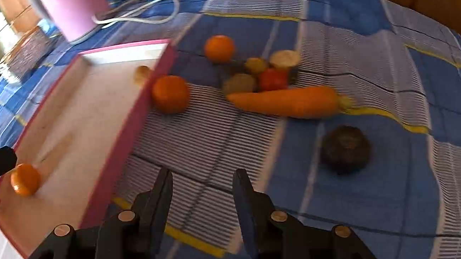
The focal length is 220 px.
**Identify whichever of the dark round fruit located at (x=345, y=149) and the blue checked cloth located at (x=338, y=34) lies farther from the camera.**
The blue checked cloth.

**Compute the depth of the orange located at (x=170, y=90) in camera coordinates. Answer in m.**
About 0.209 m.

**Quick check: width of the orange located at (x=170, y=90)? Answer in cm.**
About 3.8 cm.

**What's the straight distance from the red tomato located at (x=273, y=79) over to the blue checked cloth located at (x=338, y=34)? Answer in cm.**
About 14.6 cm.

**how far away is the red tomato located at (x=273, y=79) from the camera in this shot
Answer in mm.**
About 203 mm.

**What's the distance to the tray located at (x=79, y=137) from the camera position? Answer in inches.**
About 9.4 in.

